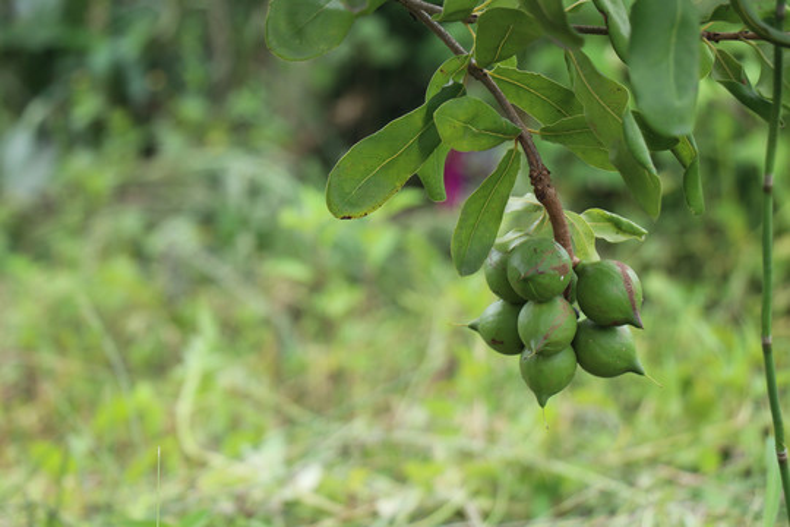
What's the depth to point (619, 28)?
Around 52.6 cm
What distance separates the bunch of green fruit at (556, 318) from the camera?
Around 55.4 cm
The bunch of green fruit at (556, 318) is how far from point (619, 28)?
Around 13.7 cm
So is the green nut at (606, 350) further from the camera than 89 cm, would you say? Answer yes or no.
No
